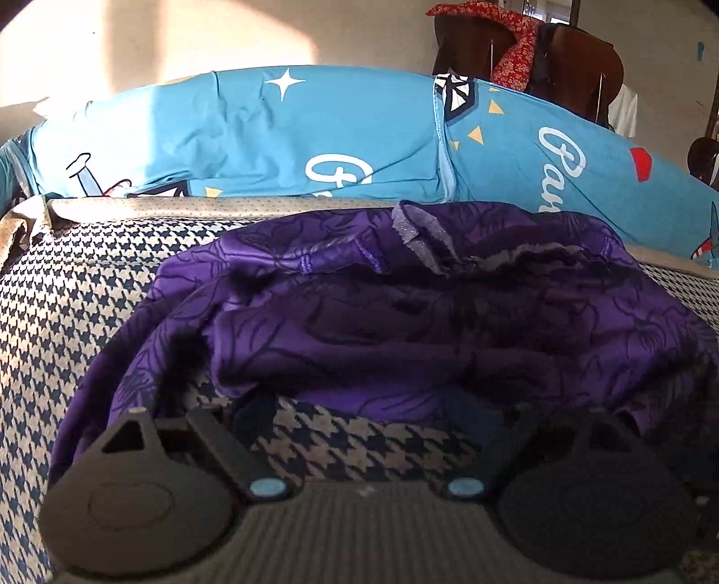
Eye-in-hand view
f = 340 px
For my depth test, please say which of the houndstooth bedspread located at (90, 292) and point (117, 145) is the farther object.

point (117, 145)

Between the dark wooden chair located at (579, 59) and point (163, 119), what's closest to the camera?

point (163, 119)

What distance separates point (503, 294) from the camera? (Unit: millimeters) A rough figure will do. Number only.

213

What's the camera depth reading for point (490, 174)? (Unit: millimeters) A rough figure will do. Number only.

369

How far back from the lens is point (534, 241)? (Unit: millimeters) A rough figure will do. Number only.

225

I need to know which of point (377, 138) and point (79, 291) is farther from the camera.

point (377, 138)

